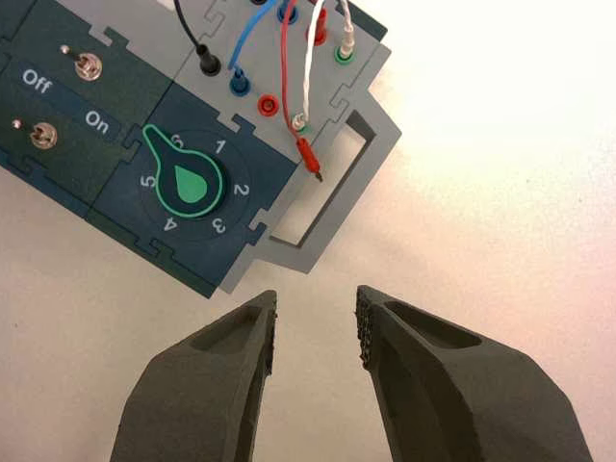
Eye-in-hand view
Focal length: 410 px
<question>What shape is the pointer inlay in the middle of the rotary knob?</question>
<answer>Teardrop</answer>
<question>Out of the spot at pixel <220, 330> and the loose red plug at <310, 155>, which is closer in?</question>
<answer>the spot at pixel <220, 330></answer>
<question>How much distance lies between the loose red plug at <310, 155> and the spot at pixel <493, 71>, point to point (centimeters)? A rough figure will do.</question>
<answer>approx. 21 centimetres</answer>
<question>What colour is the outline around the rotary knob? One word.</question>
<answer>Green</answer>
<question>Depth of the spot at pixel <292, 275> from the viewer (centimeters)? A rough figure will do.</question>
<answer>approx. 36 centimetres</answer>
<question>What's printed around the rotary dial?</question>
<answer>Numbers 1 to 6</answer>
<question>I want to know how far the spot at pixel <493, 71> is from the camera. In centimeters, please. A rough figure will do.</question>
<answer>approx. 36 centimetres</answer>
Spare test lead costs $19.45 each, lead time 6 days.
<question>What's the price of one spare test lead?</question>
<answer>One spare test lead costs $19.45.</answer>
